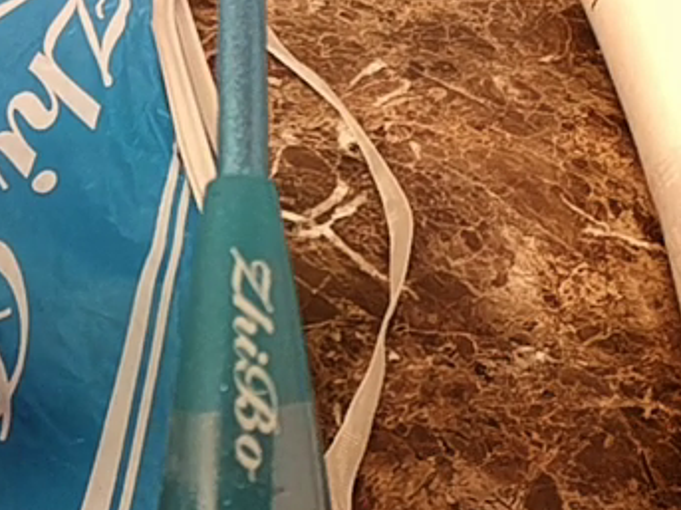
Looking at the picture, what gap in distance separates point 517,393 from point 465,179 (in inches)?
3.75

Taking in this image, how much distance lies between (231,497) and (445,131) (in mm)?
256

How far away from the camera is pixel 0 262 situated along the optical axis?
0.227 meters

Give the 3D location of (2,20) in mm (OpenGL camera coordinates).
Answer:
(-158, 117, -287)

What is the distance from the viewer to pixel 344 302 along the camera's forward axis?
25.9cm

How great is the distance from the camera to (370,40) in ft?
1.062

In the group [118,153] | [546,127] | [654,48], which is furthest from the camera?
[546,127]

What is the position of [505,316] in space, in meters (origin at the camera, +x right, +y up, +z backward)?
(0.066, -0.023, -0.266)

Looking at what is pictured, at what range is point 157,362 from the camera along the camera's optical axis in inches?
8.86

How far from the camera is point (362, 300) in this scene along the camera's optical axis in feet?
0.854

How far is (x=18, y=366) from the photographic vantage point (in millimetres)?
216

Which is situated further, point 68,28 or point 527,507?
point 68,28

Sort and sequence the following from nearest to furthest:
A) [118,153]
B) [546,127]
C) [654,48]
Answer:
[118,153], [654,48], [546,127]

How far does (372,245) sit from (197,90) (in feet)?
0.311

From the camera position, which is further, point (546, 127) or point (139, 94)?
point (546, 127)

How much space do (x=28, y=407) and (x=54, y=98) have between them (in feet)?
0.436

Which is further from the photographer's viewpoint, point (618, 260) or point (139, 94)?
point (618, 260)

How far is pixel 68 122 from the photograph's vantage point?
260 millimetres

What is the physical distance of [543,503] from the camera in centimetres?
23.5

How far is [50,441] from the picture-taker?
0.684ft

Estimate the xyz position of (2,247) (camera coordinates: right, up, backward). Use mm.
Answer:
(-124, 5, -230)

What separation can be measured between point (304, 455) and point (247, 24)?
0.057 meters

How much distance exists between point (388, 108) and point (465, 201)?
0.184 feet
